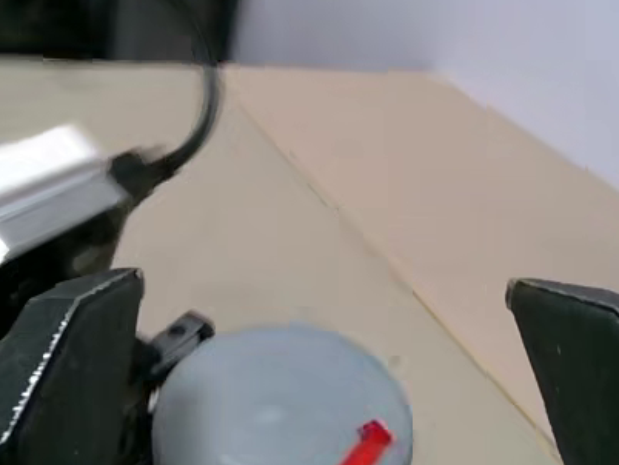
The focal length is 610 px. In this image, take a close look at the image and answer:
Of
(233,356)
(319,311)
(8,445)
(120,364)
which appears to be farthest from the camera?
(319,311)

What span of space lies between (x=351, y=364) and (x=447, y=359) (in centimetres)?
28.4

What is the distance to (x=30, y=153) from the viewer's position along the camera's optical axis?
14.5cm

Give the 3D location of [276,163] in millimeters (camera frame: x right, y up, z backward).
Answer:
(-31, 64, -572)

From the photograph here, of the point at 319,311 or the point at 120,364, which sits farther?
the point at 319,311

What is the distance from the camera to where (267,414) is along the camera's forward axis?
118 millimetres

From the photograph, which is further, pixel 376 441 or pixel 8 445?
pixel 376 441

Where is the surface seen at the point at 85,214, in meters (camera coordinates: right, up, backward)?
(-0.055, 0.004, -0.147)

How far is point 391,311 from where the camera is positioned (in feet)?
1.41

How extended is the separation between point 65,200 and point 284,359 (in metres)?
0.07

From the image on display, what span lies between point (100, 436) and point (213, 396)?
4.4cm

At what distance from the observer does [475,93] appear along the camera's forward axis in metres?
0.84

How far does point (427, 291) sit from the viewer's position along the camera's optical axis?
45.8cm

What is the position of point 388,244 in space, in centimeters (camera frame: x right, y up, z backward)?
(6.5, -0.9, -50.2)

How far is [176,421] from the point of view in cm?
11.6

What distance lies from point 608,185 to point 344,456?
708 millimetres

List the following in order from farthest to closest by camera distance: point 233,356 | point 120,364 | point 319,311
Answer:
1. point 319,311
2. point 233,356
3. point 120,364

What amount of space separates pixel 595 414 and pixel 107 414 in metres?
0.07

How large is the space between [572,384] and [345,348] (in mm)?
58

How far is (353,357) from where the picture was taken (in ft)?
0.44

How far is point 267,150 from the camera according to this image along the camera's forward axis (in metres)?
0.59

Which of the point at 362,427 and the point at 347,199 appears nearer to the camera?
the point at 362,427

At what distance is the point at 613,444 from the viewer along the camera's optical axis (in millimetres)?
77
